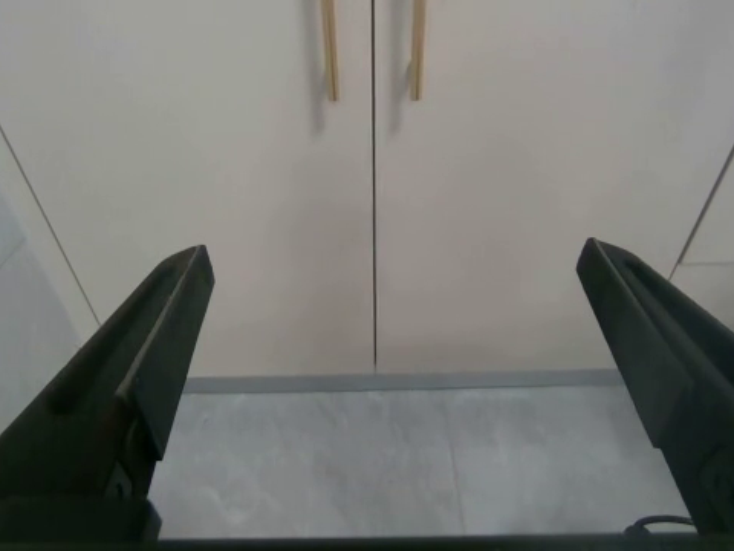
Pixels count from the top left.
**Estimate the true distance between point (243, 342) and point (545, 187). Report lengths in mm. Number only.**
440

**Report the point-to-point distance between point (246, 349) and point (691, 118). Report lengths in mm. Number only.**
603

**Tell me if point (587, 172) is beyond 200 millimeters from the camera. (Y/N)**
Y.

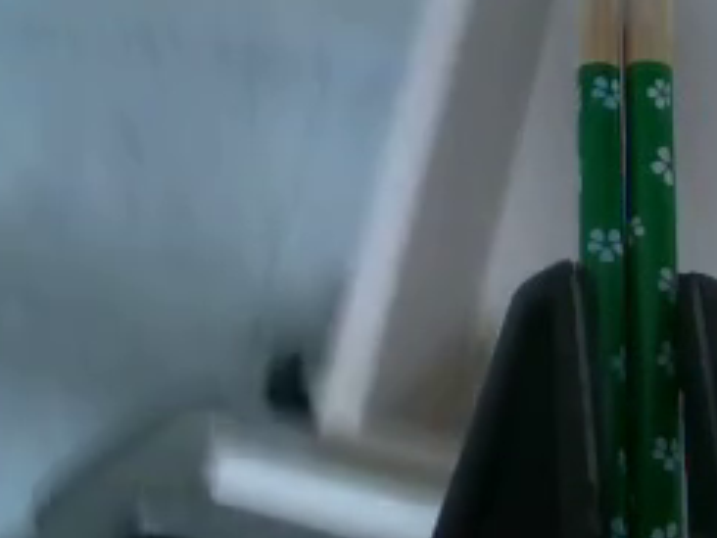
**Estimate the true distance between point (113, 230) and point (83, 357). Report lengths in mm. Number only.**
133

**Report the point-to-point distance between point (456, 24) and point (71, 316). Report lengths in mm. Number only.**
716

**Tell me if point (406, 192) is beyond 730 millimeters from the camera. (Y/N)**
N.

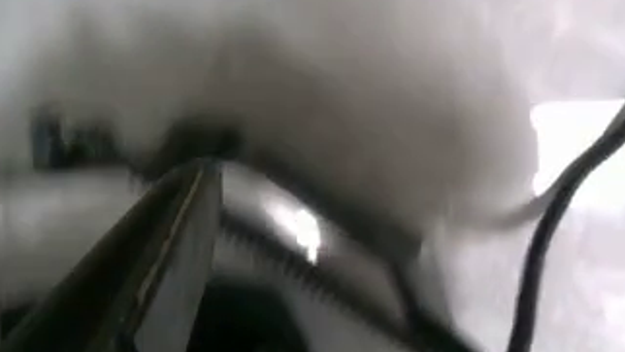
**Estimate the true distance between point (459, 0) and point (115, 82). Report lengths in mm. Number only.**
371

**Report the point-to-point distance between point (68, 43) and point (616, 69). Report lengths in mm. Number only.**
561

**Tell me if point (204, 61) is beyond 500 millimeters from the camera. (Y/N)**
Y.

